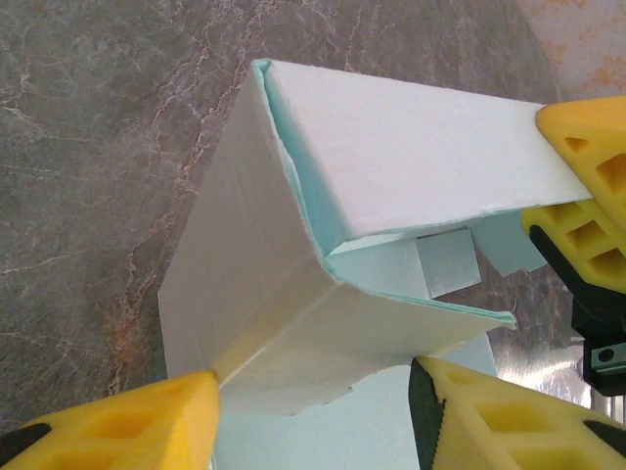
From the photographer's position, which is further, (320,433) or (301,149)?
(320,433)

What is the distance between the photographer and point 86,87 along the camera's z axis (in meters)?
0.14

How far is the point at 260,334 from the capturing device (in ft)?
0.24

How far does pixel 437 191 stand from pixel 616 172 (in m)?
0.08

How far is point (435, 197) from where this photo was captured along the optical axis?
0.252 feet

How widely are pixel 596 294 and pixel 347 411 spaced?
0.10 meters

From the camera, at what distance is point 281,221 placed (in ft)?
0.22

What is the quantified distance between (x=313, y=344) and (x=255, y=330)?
0.039ft

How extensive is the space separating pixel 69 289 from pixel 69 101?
6.7 cm

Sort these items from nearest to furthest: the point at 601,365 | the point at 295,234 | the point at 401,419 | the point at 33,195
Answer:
the point at 295,234
the point at 33,195
the point at 601,365
the point at 401,419

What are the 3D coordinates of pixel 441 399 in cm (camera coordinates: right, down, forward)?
(2.5, 3.0, 7.1)

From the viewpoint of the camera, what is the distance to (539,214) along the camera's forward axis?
133 millimetres

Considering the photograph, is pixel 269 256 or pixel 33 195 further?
pixel 33 195

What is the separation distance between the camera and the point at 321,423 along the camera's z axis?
0.16 metres

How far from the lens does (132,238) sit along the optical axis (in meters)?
0.14

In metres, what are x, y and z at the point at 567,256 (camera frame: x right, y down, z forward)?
(0.089, 0.007, 0.131)

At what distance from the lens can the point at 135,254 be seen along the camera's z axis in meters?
0.14

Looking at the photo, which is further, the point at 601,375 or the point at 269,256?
the point at 601,375

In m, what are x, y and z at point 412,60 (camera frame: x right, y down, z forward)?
(0.078, -0.132, 0.287)

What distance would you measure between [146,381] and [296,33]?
0.19 meters

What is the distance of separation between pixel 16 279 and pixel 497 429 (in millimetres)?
134

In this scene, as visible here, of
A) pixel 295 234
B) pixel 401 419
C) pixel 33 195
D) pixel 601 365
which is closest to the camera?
pixel 295 234

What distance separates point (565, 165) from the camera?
0.12 metres
